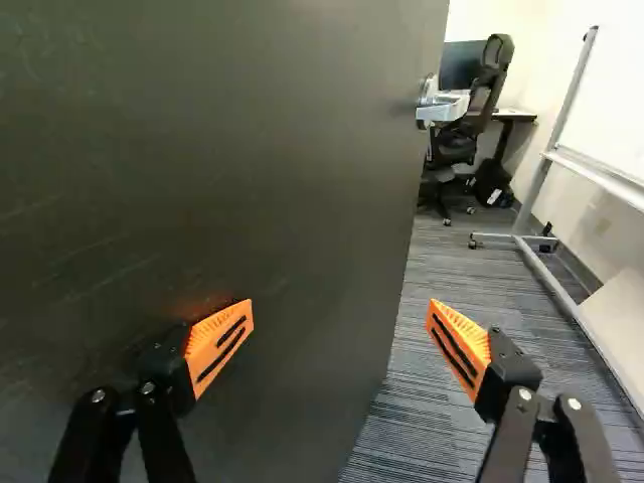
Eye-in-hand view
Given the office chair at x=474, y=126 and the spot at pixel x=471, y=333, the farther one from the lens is the office chair at x=474, y=126.
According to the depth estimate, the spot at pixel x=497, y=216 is 212.2 cm from the camera.
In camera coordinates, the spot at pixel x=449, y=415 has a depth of 88.9 cm.
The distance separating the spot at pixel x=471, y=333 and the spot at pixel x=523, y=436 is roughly 5.7 cm.
